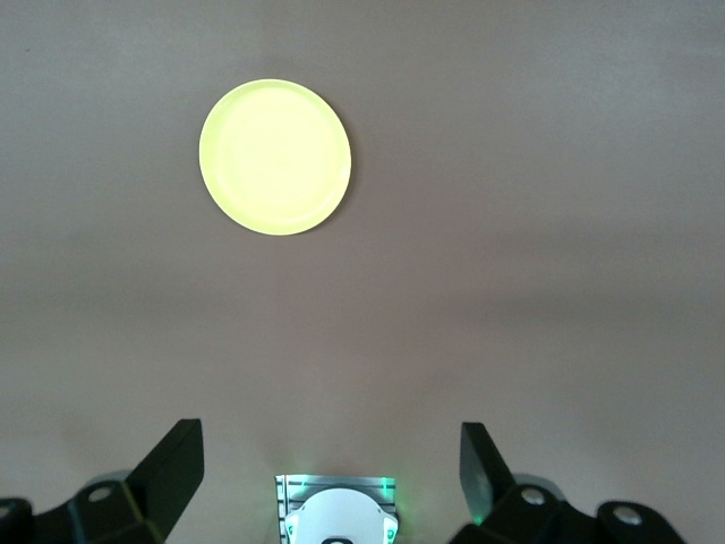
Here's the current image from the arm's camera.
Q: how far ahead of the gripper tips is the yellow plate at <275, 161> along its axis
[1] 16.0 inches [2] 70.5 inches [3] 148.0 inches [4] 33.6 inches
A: 1
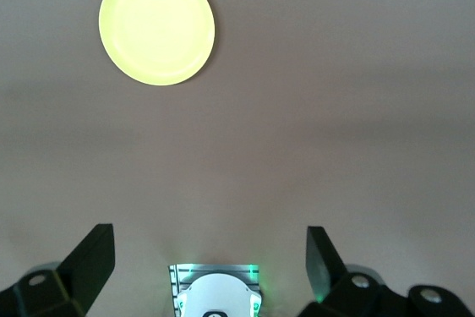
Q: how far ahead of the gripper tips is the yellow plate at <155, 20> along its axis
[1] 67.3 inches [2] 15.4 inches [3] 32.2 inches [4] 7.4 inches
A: 2
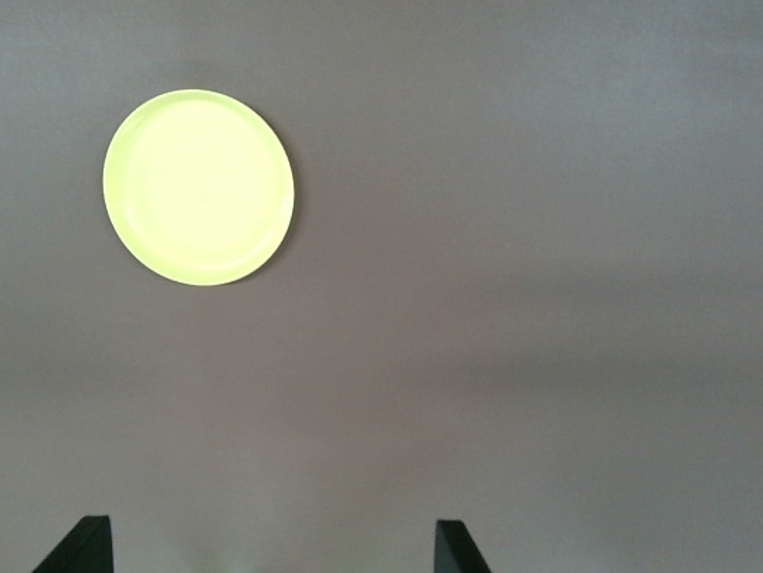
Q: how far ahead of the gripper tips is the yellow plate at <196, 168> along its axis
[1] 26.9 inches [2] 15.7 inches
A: 2
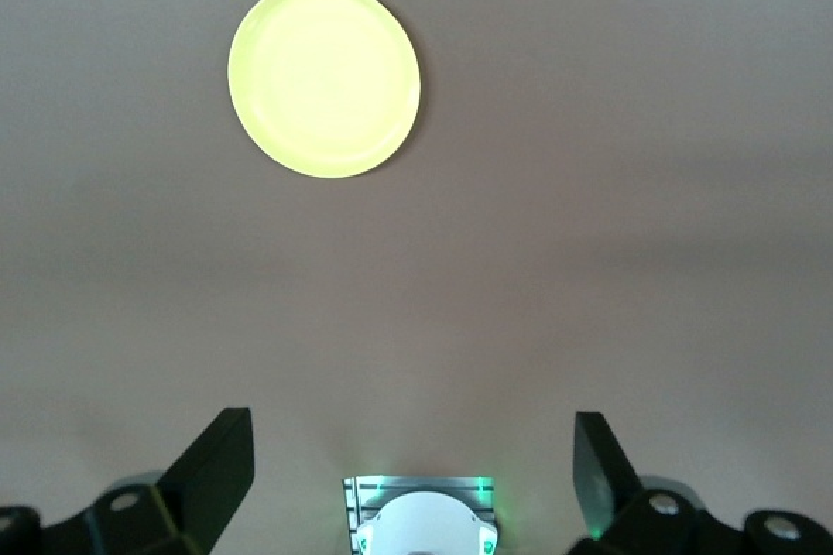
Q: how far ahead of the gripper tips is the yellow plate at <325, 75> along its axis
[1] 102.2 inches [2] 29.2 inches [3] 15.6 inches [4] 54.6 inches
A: 3
